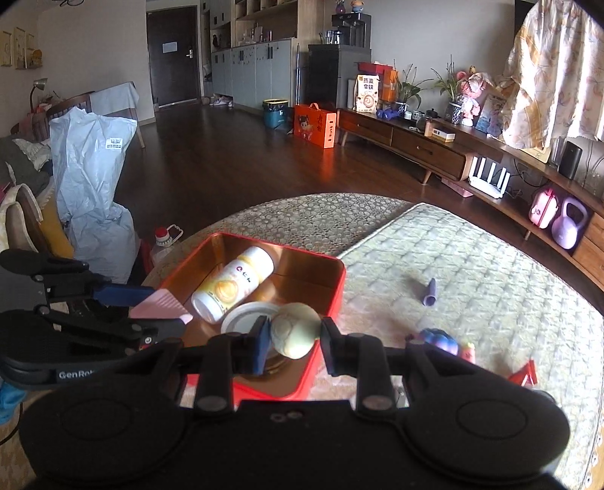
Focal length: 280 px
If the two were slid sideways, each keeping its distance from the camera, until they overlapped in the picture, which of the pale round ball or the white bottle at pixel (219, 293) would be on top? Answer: the pale round ball
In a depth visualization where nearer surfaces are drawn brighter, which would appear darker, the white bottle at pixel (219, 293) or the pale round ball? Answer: the white bottle
